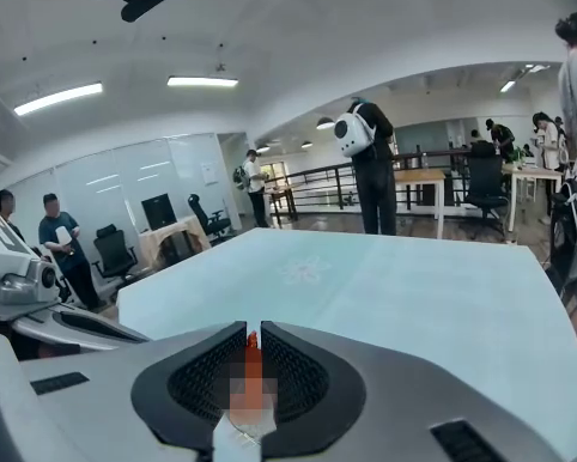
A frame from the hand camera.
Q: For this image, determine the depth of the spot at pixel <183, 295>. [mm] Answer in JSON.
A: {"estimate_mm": 477}
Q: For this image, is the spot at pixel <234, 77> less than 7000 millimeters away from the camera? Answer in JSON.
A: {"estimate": true}
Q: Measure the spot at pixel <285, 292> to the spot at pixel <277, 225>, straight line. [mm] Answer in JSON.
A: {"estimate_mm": 3353}
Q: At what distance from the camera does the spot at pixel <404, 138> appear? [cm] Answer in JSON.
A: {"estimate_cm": 547.2}
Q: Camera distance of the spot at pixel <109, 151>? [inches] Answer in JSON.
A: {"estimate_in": 80.2}
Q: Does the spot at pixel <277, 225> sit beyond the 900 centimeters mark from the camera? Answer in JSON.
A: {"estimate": false}
